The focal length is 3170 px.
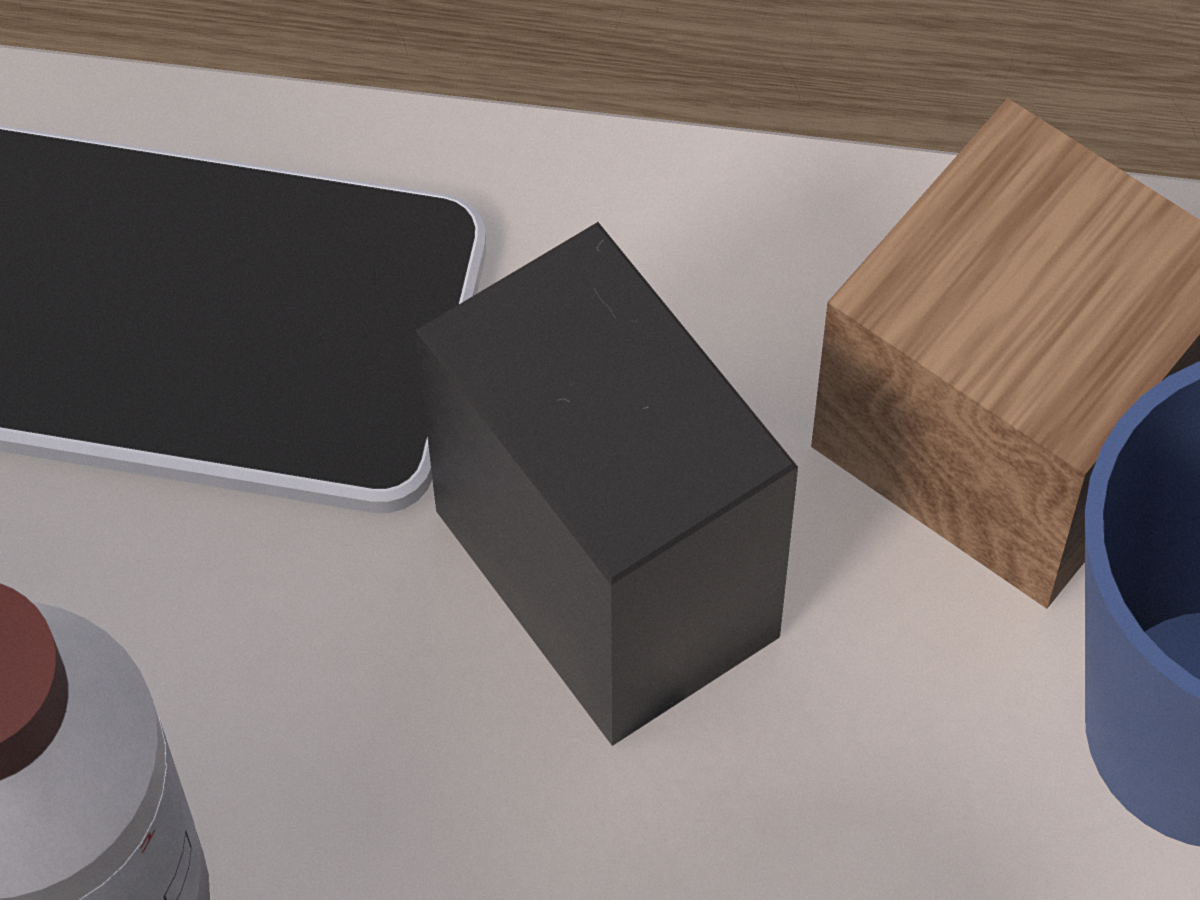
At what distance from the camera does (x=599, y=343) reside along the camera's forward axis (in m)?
0.56

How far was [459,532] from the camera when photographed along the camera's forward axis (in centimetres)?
61.5

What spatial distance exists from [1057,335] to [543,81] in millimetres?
904

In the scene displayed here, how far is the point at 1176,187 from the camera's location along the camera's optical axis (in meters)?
0.66

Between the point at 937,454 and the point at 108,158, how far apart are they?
185 mm

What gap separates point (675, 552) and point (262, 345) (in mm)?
126

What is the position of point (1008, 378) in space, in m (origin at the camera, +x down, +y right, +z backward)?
(-0.013, 0.074, -0.572)

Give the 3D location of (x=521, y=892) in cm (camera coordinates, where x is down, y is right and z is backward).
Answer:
(8.2, -1.5, -58.8)

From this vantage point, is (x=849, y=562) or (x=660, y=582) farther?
(x=849, y=562)

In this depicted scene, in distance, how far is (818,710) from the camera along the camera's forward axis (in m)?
0.60

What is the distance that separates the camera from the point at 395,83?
146.2 cm

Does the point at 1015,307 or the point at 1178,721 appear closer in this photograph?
the point at 1178,721

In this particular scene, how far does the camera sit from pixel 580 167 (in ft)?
2.17

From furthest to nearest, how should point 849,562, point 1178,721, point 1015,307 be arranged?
point 849,562 > point 1015,307 > point 1178,721

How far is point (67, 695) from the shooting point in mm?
502

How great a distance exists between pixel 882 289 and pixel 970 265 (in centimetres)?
1.7

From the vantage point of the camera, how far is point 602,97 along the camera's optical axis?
1457 mm
